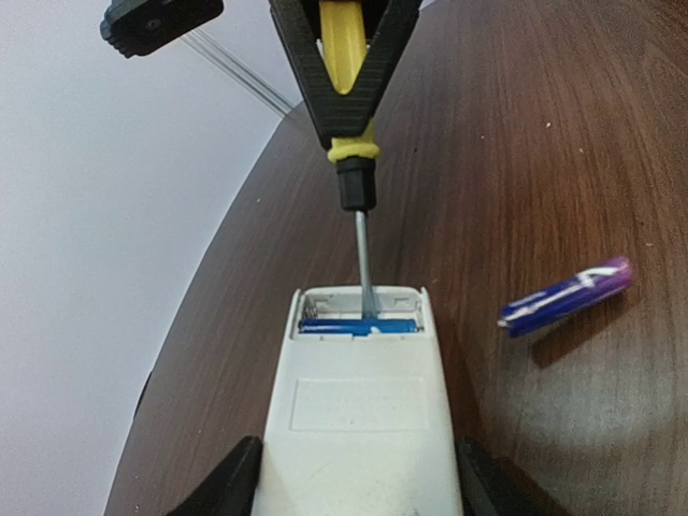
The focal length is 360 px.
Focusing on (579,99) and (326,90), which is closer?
(326,90)

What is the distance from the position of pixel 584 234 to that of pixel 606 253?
13 millimetres

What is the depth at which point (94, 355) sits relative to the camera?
44.0 centimetres

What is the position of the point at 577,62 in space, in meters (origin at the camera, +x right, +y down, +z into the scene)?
(0.129, -0.118, 0.157)

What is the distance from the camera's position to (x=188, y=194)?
23.48 inches

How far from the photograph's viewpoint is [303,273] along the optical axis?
262mm

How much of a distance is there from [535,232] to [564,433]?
0.078 metres

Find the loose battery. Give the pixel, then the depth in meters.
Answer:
(564,297), 0.097 meters

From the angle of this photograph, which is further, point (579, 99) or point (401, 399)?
point (579, 99)

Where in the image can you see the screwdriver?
(366, 253)

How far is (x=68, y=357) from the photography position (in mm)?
413

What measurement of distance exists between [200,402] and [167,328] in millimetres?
291

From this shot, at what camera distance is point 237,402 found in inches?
9.22

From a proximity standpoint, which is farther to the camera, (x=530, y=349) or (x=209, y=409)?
(x=209, y=409)

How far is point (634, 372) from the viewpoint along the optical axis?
80mm

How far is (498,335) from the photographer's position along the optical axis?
123 mm

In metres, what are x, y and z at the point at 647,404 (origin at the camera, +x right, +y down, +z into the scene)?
(0.081, 0.037, 0.072)

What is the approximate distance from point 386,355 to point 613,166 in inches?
4.59

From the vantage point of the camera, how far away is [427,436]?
0.087 meters
